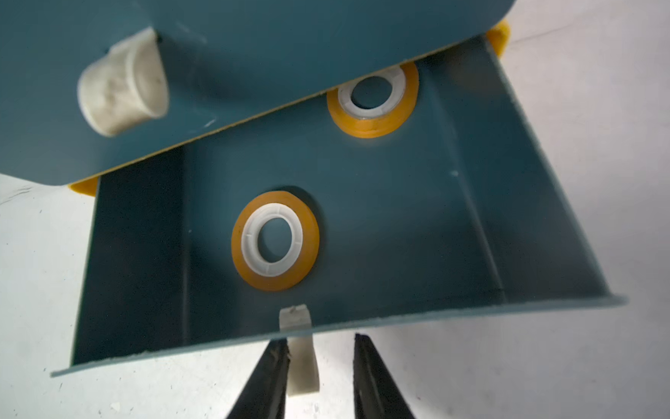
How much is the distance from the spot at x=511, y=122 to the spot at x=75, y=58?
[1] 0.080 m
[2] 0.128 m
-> 2
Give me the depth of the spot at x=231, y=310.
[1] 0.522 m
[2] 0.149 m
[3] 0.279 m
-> 2
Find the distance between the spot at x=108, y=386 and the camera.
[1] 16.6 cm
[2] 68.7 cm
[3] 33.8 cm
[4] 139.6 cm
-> 1
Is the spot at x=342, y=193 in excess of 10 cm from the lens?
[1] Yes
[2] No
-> 1
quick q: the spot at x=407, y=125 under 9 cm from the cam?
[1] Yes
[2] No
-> 2
